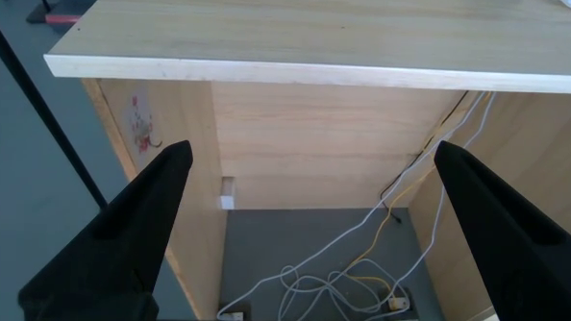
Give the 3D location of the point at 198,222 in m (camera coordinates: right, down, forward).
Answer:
(-0.187, 0.136, 0.704)

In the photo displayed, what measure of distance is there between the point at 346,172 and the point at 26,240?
1.146m

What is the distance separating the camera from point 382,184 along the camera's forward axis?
3.808 ft

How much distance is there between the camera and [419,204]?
1.186 m

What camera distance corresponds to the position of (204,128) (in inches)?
28.91

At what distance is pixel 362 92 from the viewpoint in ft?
2.817

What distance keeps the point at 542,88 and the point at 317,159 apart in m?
0.793

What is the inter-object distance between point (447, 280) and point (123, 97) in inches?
42.44

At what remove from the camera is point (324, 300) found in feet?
3.446

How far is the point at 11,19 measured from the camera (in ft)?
6.451

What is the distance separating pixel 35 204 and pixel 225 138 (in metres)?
0.864

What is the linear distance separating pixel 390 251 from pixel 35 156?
4.924 ft

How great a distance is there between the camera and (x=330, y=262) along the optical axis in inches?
44.30

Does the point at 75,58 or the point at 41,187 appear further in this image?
the point at 41,187

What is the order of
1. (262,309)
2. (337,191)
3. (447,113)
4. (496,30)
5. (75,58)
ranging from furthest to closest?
(337,191) > (262,309) > (447,113) > (496,30) > (75,58)

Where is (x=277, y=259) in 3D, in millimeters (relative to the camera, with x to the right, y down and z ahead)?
(-26, 346, 1127)

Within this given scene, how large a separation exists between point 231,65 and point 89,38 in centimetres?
11.1

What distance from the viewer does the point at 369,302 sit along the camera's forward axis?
105.2cm

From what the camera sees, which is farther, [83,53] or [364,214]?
[364,214]

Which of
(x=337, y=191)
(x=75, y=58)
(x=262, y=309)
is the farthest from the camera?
(x=337, y=191)

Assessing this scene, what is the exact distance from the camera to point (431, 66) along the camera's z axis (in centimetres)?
24.4

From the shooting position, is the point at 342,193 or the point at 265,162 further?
the point at 342,193

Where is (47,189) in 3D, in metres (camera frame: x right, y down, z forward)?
(-0.933, 0.116, 1.294)
